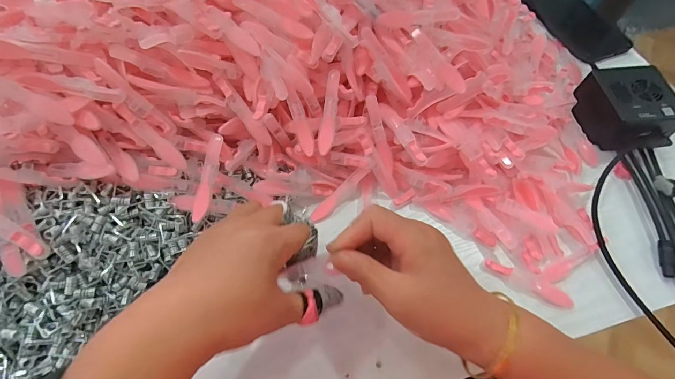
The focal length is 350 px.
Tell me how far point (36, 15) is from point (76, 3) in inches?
1.38

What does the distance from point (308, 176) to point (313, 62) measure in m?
0.11

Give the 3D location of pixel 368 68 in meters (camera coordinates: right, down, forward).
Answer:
(0.029, -0.115, 0.335)

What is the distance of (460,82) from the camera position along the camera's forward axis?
1.071ft

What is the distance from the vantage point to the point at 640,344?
99.9 cm

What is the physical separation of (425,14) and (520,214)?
0.21m

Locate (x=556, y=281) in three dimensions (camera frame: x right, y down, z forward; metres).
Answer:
(0.195, 0.082, 0.311)

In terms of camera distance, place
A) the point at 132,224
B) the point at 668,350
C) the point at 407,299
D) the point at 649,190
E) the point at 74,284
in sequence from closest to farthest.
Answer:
1. the point at 407,299
2. the point at 74,284
3. the point at 132,224
4. the point at 649,190
5. the point at 668,350

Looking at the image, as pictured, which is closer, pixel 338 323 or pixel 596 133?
pixel 338 323

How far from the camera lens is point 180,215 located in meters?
0.32

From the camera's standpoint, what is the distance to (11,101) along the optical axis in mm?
275

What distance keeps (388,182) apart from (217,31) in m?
0.20

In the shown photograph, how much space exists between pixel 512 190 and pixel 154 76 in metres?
0.35

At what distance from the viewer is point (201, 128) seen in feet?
1.07

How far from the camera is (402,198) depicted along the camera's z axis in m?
0.35

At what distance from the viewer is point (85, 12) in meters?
0.30

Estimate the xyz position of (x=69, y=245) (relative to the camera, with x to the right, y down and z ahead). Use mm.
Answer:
(-213, 45, 279)

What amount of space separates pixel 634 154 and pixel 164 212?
0.47 meters

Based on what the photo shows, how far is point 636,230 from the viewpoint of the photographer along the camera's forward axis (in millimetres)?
341

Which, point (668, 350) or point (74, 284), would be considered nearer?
point (74, 284)

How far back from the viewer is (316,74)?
34.1 centimetres

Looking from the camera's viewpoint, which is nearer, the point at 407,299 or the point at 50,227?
the point at 407,299

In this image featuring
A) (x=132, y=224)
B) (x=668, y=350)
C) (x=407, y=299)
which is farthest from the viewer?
(x=668, y=350)
